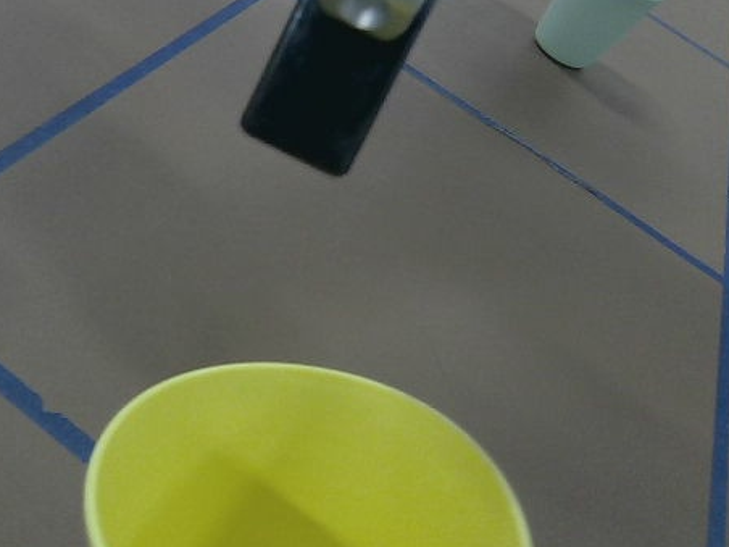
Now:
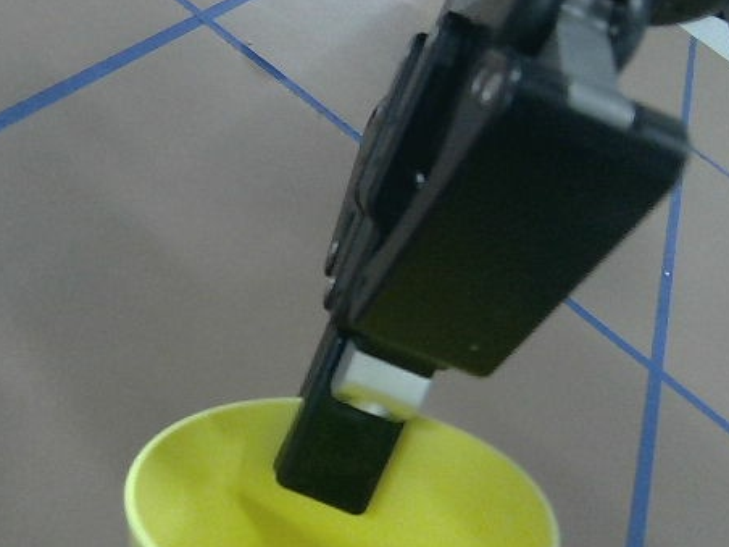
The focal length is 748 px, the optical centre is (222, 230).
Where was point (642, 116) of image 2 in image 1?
moved
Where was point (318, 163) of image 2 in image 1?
[398, 110]
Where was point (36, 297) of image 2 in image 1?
[172, 237]
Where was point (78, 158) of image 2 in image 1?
[187, 116]
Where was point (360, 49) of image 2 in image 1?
hidden
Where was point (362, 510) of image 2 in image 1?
moved
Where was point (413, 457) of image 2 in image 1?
moved
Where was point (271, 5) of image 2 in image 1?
out of view
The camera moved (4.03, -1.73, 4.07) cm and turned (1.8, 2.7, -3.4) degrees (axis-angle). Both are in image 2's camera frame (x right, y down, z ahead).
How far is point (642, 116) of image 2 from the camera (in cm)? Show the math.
In image 1: it moved, so can't triangulate
Estimated depth ≈ 11.4 cm
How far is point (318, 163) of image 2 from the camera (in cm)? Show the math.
In image 1: (398, 110)
Lens distortion: small
With the camera's turn undone = (398, 110) rotated by (-1.8, -2.7, 3.4) degrees = (367, 145)
Shift in x = 367 - 318 = 49 px
Pixels from centre = 367 - 222 = 145 px
Depth = (focal length * move right - pixels from centre * move ahead) / shift = (748 * 4.03 - 145 * 4.07) / 49 = (3014.44 - 590.15) / 49 = 2424.29 / 49 = 49.5 cm
